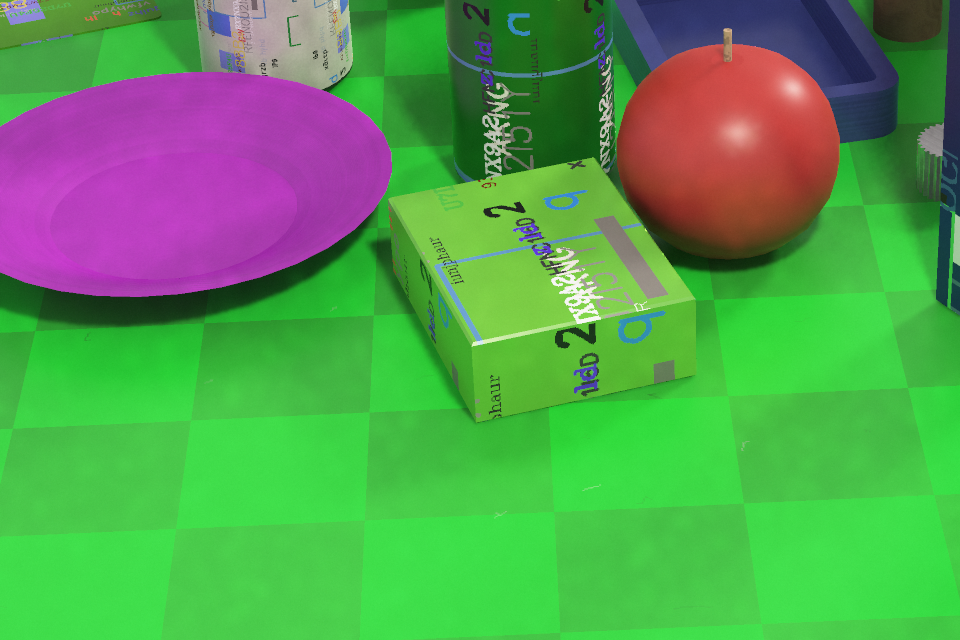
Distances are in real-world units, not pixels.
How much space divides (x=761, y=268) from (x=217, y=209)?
17.7cm

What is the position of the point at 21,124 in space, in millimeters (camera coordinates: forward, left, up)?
(927, 152, 65)

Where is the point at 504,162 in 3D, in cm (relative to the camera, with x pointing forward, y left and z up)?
(88.8, -0.8, 5.0)

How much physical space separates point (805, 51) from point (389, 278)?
0.639 feet

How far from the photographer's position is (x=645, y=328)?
798 millimetres

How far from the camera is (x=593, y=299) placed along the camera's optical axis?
79.9cm

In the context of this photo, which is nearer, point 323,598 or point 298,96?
point 323,598

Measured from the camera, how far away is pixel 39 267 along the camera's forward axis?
85.7 centimetres

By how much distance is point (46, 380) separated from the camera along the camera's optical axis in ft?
2.715

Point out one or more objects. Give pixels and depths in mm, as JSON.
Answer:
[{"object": "box", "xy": [541, 289], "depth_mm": 805}]

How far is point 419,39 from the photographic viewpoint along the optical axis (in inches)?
39.44

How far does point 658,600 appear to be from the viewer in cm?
72.6

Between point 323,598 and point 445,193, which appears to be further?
point 445,193

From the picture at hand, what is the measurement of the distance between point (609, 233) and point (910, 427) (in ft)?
0.357

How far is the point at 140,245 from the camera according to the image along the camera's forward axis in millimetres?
883

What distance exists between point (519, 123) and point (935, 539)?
0.695 ft

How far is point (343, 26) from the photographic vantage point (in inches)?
37.89

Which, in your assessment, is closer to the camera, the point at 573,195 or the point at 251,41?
the point at 573,195
